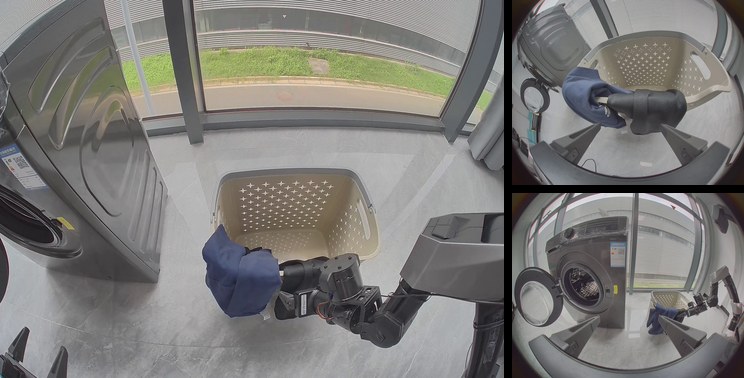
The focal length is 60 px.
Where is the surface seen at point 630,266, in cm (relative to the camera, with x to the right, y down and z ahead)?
(3.0, -29.0, 94.3)

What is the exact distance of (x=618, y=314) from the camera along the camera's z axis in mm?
441

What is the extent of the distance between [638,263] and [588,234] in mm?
944

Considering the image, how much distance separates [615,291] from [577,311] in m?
0.46

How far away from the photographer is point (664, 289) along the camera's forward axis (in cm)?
128.0

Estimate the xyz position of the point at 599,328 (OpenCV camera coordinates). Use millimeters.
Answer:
(-297, 452, 548)

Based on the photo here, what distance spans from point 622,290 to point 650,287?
1.07m

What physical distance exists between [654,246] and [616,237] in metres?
0.98

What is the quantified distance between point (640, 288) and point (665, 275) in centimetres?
61.5

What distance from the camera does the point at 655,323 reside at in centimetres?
40.2

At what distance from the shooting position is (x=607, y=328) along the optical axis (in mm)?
553

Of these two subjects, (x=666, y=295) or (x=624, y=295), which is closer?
(x=624, y=295)

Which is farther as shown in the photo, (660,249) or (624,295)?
(660,249)

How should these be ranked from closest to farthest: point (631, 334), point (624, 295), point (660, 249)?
point (624, 295), point (631, 334), point (660, 249)

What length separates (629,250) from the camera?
2.846ft

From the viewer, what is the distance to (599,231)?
0.20 metres

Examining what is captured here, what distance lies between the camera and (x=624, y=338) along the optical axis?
0.48m

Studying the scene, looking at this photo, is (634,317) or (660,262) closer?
(634,317)

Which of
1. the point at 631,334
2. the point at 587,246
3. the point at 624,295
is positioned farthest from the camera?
the point at 631,334

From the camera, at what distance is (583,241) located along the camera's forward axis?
0.21 meters

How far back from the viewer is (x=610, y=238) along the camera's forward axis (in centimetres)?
22.1

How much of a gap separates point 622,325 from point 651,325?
277 mm

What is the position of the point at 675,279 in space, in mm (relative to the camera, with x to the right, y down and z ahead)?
(1118, -126, 1249)
